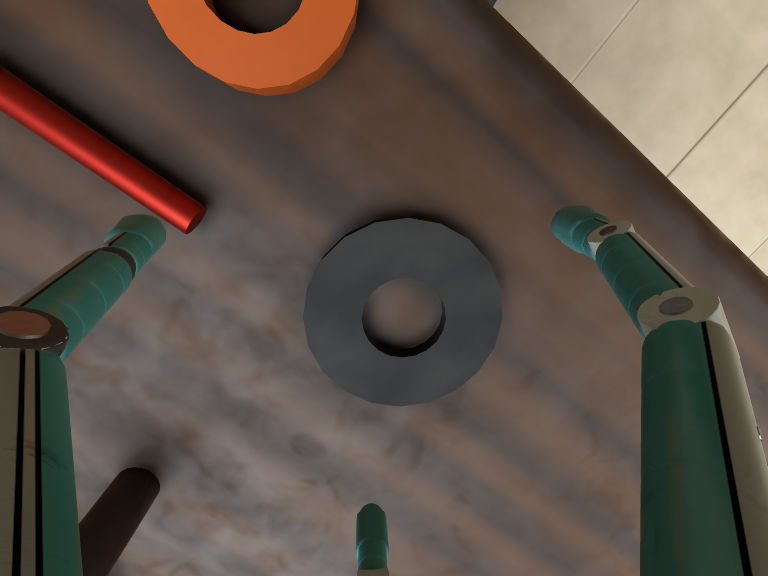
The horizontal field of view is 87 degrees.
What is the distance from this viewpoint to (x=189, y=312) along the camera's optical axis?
21.2cm

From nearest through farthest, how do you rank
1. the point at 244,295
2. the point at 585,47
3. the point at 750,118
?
1. the point at 244,295
2. the point at 585,47
3. the point at 750,118

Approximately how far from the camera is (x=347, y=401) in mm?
233

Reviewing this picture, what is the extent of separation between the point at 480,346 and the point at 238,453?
0.155 meters

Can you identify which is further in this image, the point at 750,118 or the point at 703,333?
the point at 750,118

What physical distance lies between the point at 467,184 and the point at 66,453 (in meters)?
0.184

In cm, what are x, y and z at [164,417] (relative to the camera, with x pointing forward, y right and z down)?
(22.9, -12.5, 7.3)

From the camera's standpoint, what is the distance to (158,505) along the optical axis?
24.6 cm

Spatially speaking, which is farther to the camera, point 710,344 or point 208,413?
point 208,413

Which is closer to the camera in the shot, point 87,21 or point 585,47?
point 87,21

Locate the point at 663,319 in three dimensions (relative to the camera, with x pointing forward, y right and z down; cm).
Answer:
(8.0, 5.6, 0.6)

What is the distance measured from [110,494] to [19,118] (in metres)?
0.189

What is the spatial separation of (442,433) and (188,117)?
0.707ft

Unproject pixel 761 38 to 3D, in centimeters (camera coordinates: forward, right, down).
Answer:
(94.9, 88.7, -58.6)

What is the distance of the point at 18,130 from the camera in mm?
184

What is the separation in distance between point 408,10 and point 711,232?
19.5 centimetres

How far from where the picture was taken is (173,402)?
227 mm

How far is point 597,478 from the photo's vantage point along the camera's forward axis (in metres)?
0.259

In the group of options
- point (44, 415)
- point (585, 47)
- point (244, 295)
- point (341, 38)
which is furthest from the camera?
point (585, 47)

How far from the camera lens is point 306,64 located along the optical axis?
0.546 ft

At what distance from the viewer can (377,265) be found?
201 mm

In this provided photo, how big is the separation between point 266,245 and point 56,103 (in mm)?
109

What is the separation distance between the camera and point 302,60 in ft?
0.545
